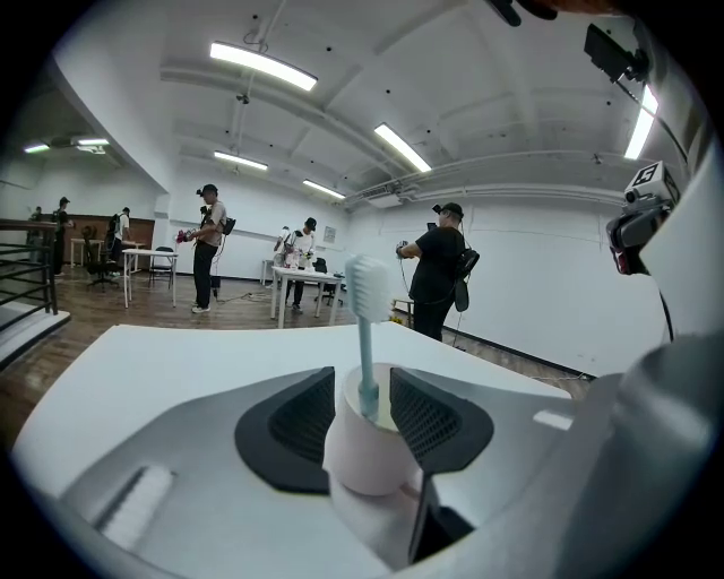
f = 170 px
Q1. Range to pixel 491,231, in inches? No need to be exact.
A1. I'd say 107 in.

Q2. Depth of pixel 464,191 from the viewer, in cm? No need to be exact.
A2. Around 261 cm.

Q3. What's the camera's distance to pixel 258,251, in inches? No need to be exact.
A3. Approximately 179 in.

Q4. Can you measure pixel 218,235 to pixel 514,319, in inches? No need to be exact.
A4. ~188 in

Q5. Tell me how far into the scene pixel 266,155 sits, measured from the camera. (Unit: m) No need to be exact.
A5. The depth is 3.10 m.

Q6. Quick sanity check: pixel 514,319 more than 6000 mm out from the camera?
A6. No

